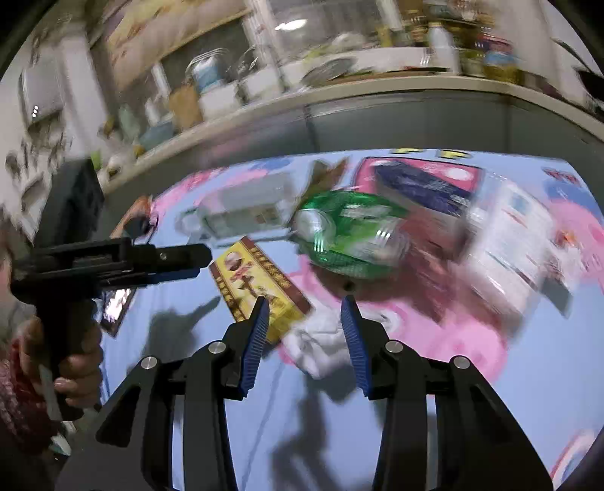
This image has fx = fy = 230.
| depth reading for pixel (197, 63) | 88.1 centimeters |
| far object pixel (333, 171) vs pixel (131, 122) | pixel (131, 122) |
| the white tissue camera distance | 17.0 centimeters |
